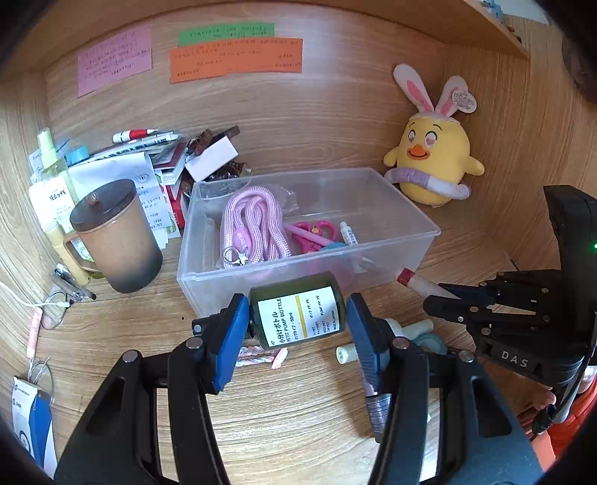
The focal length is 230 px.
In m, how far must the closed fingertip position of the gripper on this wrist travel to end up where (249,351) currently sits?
0.097

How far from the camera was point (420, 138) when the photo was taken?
33.0 centimetres

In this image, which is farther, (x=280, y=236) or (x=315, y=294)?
(x=280, y=236)

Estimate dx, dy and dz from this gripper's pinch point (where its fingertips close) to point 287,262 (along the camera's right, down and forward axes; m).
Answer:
(-0.008, -0.019, 0.045)

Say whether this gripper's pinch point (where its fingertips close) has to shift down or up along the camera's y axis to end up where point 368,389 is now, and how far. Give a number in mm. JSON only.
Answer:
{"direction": "down", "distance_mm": 75}

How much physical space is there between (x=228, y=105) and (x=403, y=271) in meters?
0.338

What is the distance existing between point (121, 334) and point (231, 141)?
32.6 centimetres

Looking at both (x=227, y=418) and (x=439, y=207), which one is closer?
(x=227, y=418)

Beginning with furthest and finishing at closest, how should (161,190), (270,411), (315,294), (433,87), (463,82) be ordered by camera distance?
(433,87) > (463,82) > (161,190) > (270,411) > (315,294)

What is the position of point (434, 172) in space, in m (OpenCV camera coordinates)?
(0.225, -0.114, 0.319)

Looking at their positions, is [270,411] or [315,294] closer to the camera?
[315,294]

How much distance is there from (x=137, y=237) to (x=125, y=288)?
0.070m

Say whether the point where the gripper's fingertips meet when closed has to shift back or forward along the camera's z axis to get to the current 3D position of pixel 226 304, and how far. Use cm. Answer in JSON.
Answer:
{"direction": "forward", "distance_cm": 6.1}

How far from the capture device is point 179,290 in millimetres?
236

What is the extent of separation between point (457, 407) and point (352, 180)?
0.319 metres

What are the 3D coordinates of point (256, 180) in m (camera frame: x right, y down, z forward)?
(-0.054, -0.079, 0.286)

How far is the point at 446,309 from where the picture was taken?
14.7 cm

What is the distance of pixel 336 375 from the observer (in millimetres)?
175

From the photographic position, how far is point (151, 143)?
0.721ft

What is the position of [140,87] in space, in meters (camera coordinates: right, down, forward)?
(-0.245, -0.239, 0.231)

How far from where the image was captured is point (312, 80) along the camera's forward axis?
31.3cm

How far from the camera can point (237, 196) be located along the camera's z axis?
0.275 metres

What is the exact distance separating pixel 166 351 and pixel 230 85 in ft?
1.198

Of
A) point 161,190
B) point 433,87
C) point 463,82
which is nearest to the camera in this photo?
point 161,190

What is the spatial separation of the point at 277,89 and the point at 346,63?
0.435 feet

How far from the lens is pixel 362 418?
0.143 metres

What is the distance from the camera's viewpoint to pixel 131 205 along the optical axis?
18.6 centimetres
